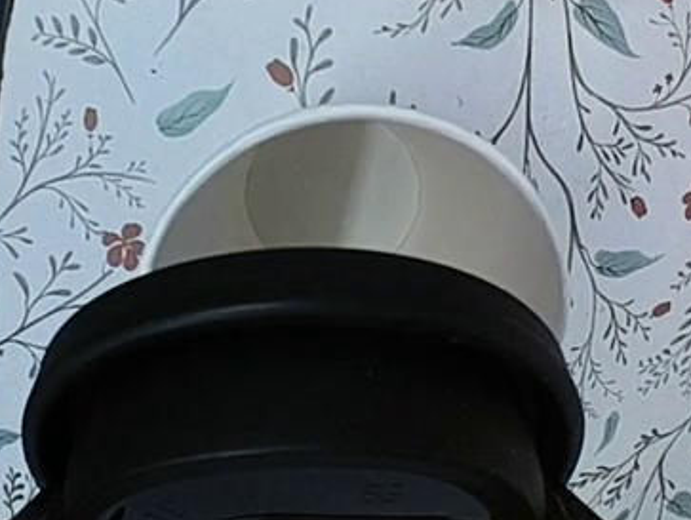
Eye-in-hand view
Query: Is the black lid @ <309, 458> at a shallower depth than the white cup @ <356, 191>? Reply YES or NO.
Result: YES
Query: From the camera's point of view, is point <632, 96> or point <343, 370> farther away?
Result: point <632, 96>
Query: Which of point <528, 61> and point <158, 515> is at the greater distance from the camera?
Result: point <528, 61>
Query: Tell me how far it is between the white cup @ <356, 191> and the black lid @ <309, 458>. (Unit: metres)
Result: 0.168
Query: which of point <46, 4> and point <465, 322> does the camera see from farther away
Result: point <46, 4>
